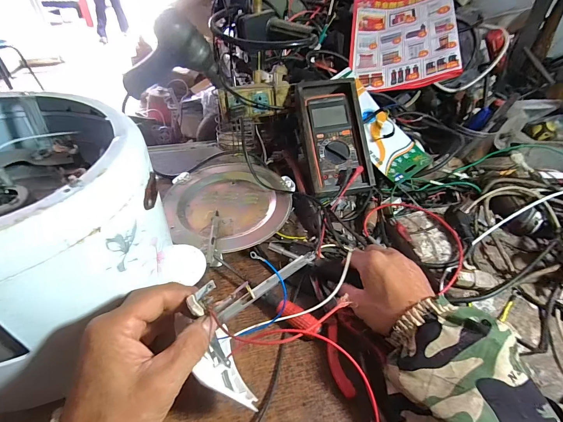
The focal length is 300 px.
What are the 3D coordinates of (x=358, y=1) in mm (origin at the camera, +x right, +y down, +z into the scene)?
(183, -497, 704)

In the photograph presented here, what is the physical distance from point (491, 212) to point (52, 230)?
1.790 feet

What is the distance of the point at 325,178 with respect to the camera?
509 millimetres

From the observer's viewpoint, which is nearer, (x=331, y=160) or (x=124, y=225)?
(x=124, y=225)

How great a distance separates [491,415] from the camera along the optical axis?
0.756ft

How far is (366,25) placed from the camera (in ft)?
2.23

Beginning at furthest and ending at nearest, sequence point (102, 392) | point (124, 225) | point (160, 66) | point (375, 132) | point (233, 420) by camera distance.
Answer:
point (375, 132), point (160, 66), point (233, 420), point (124, 225), point (102, 392)

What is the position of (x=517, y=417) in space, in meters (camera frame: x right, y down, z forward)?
(0.184, 0.161, 0.231)

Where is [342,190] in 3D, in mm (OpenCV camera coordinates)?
(102, -33, 492)

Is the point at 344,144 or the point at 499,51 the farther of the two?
the point at 499,51

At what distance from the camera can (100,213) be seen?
0.22 meters

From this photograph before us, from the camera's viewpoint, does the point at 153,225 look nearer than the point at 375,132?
Yes

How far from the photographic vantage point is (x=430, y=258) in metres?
0.41

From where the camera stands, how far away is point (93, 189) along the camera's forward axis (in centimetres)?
21.5

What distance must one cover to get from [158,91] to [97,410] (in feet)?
7.77

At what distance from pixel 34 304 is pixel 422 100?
2.419ft

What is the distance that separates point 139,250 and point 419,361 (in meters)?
0.27

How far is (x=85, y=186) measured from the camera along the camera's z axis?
0.696ft

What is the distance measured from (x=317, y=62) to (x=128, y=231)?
588 millimetres

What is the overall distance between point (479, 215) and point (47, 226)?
1.737 feet

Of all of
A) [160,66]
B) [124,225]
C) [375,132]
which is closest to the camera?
[124,225]

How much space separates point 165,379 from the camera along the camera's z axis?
0.657 ft

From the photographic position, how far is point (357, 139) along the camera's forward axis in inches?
20.32
